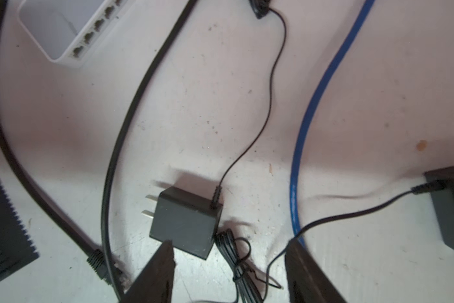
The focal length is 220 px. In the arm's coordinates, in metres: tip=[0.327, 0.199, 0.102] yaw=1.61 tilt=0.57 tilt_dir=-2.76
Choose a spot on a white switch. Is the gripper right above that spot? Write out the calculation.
White switch: at (75, 0)
Where the gripper would land: (246, 199)
Offset right in the image ≈ -0.145 m
Offset up in the image ≈ 0.161 m
Image right, in the arm's axes = (cos(yaw), sin(yaw)) = (cos(1.61), sin(1.61)) = (-0.039, 0.999)
Image up, in the arm's axes = (-sin(yaw), cos(yaw)) = (-0.999, -0.039)
Move = offset right × image right + offset up × image up = -0.145 × (-0.039, 0.999) + 0.161 × (-0.999, -0.039) = (-0.155, -0.151) m
Target = tip + move = (0.327, 0.199) + (-0.155, -0.151) = (0.172, 0.048) m
Length of the move = √((-0.155)² + (-0.151)²) = 0.216 m
Lined up (within 0.02 m)? 0.216 ≥ 0.02, so no
